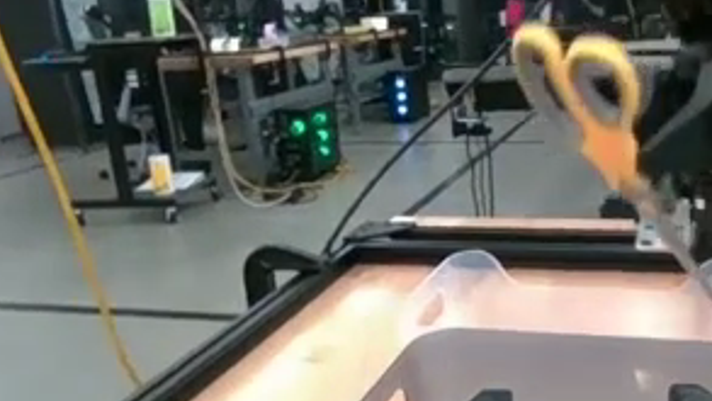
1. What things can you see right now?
Scissors, plastic container, framed work surface, desks, computers, cables
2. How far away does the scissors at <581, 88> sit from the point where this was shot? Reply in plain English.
Roughly 0.38 m.
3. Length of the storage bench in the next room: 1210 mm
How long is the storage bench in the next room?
The storage bench in the next room is 1210 mm long.
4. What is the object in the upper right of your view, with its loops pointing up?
A pair of scissors
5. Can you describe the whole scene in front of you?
I'm looking over a wooden work surface with a black frame, with a translucent plastic container near the front and orange-handled scissors above it. Behind it is a workshop or lab with a grey floor, desks, cables and computers with glowing green and blue lights.
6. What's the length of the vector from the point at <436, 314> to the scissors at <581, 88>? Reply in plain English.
0.30 m or so.
